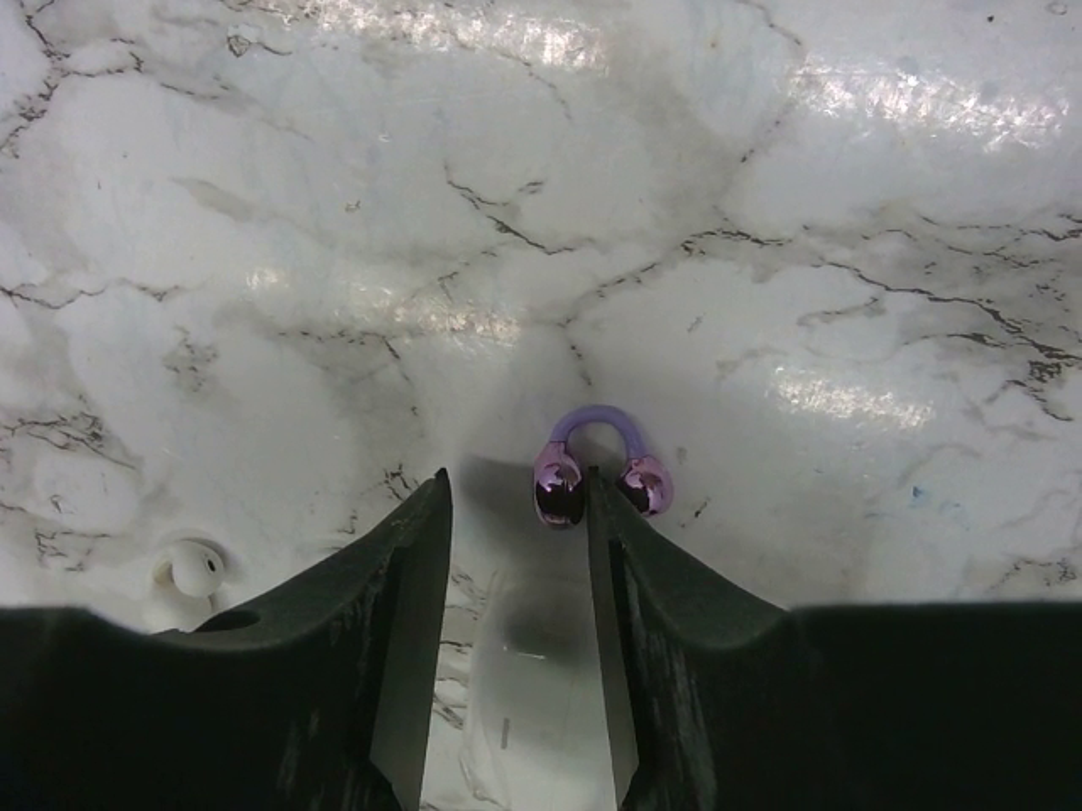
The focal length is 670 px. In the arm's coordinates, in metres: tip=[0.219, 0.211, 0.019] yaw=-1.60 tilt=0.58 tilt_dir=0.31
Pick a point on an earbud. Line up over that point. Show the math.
Earbud: at (644, 482)
Spot straight below the gripper: (526, 483)
Offset right in the picture ≈ 0.028 m
Offset up in the picture ≈ 0.005 m
Picture right, in the arm's axes = (cos(yaw), sin(yaw)) = (cos(-1.60), sin(-1.60)) = (-0.029, -1.000)
Picture up, in the arm's axes = (-sin(yaw), cos(yaw)) = (1.000, -0.029)
Move = offset right × picture right + offset up × picture up = 0.028 × (-0.029, -1.000) + 0.005 × (1.000, -0.029) = (0.004, -0.028) m
Target = tip + move = (0.219, 0.211) + (0.004, -0.028) = (0.223, 0.183) m
Distance to move = √(0.004² + (-0.028)²) = 0.028 m
Lined up to begin with (within 0.02 m)? 0.028 ≥ 0.02, so no
